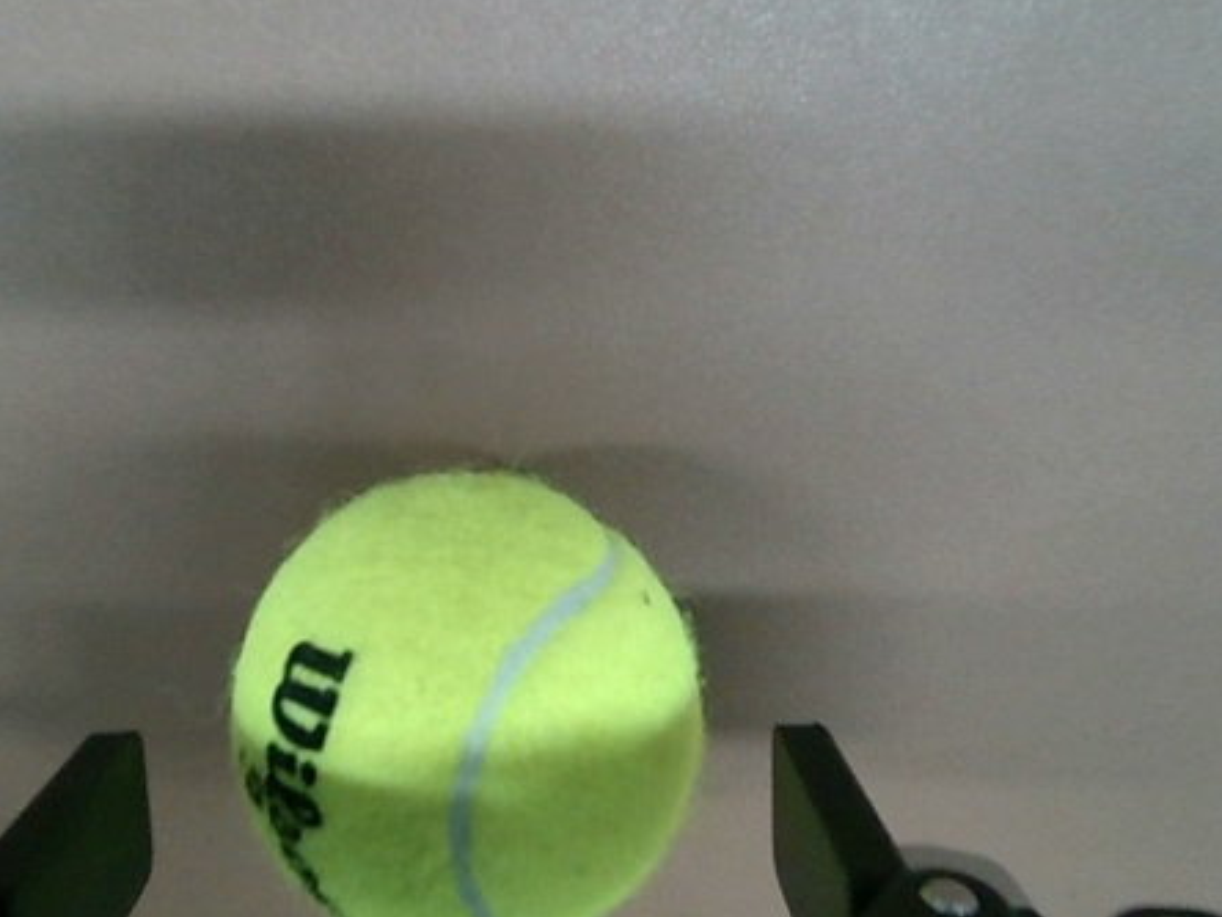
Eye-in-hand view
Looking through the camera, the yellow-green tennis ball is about 13 cm away.
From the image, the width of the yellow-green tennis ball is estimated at 6 cm.
